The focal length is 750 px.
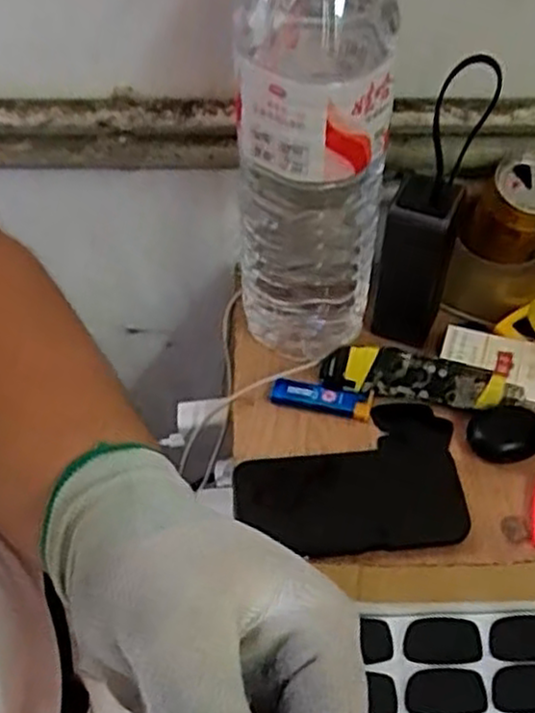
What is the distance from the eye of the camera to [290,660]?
20.6 centimetres

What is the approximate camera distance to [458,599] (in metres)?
0.455

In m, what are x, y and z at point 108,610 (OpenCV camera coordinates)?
(-0.045, 0.072, 0.205)

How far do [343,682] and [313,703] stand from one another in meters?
0.011

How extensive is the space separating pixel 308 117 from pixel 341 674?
365 millimetres

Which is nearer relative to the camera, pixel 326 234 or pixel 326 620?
pixel 326 620

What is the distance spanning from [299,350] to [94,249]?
0.784ft

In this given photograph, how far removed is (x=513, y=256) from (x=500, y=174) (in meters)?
0.066

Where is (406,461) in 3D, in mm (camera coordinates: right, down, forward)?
(107, 81, 569)

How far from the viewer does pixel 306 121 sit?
1.596ft

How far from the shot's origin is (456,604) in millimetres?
464

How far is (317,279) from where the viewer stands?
0.582 metres

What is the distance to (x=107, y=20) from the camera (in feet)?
2.054

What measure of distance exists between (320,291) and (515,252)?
0.559 ft

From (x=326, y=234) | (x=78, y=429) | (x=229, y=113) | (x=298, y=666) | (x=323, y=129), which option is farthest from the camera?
(x=229, y=113)

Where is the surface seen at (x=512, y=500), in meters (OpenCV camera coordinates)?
(0.183, 0.108, 0.547)

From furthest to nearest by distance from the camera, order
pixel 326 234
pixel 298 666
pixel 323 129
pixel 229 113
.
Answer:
pixel 229 113, pixel 326 234, pixel 323 129, pixel 298 666

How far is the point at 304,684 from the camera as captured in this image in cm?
20.1

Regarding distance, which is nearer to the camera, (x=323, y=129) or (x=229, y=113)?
(x=323, y=129)

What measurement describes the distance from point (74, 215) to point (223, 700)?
1.982ft

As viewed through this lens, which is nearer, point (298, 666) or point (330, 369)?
point (298, 666)

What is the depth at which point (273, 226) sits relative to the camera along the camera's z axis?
1.820 feet

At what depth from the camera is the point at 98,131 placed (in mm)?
631
